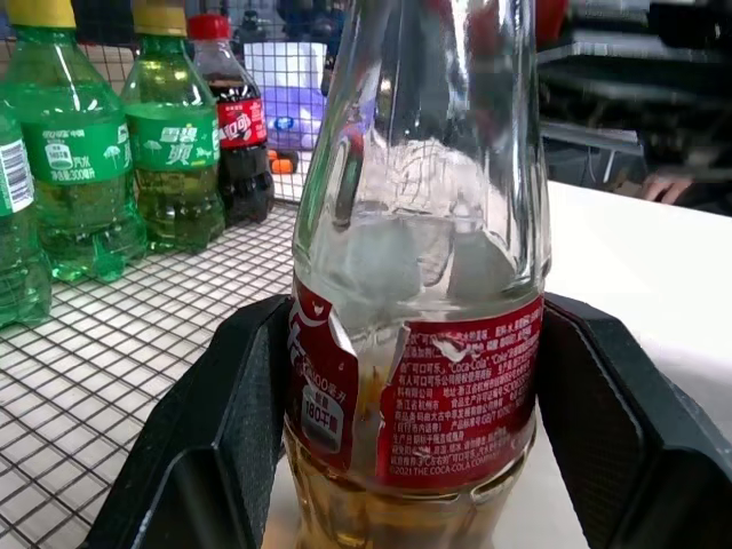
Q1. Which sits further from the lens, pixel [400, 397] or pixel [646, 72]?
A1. Pixel [646, 72].

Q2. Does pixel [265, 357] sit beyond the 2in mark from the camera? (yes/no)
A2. Yes.

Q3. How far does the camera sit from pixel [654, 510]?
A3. 2.4in.

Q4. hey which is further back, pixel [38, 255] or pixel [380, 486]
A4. Pixel [38, 255].

